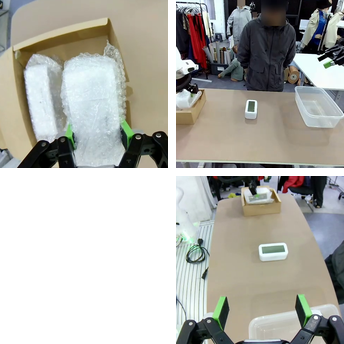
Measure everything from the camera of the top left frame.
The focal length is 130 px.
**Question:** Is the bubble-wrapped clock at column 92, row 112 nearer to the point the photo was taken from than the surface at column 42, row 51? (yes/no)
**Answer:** yes

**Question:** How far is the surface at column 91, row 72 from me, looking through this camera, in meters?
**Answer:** 0.114

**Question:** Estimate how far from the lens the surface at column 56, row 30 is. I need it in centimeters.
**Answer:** 19.8

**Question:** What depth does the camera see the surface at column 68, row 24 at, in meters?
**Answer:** 0.286

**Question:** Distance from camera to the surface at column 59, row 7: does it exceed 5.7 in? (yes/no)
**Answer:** yes

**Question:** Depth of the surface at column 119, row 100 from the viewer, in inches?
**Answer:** 4.6

